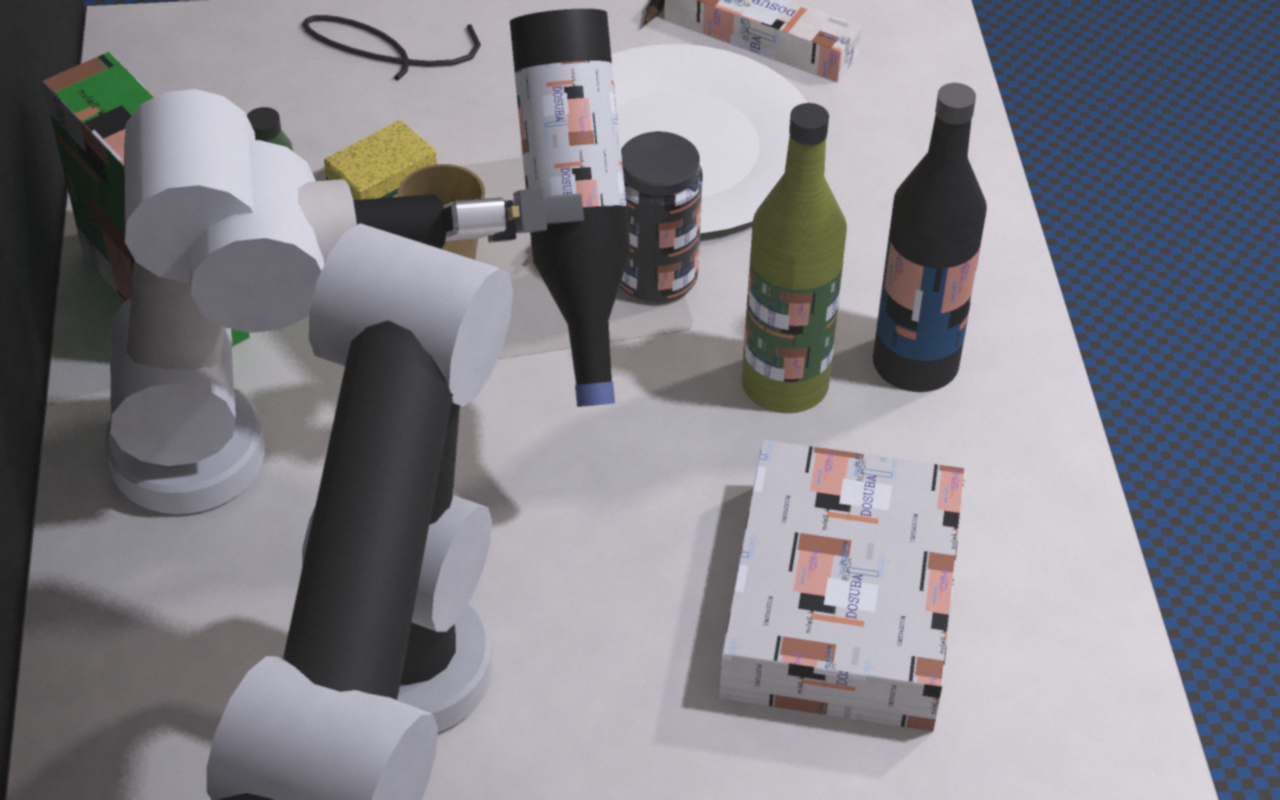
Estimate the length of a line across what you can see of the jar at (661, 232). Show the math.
True size ~ 15.4 cm
Edges: (661, 301), (662, 131)
Size in the image = sqrt((662 - 661)**2 + (301 - 131)**2) = 170 px
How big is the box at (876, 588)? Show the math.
True size ~ 16.4 cm
Edges: (738, 567), (951, 600)
Size in the image = sqrt((951 - 738)**2 + (600 - 567)**2) = 216 px
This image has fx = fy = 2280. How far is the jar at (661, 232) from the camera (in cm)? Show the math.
Depth = focal length * true size / size in the image = 2280 * 15.4 / 170 = 206.5 cm
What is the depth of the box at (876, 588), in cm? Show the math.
Depth = focal length * true size / size in the image = 2280 * 16.4 / 216 = 173.1 cm
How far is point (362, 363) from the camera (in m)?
1.473
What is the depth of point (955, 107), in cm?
175.5
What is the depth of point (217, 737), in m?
1.331
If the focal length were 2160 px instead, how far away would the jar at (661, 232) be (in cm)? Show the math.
Depth = focal length * true size / size in the image = 2160 * 15.4 / 170 = 195.7 cm
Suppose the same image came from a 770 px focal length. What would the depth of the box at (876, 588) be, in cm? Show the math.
Depth = focal length * true size / size in the image = 770 * 16.4 / 216 = 58.5 cm
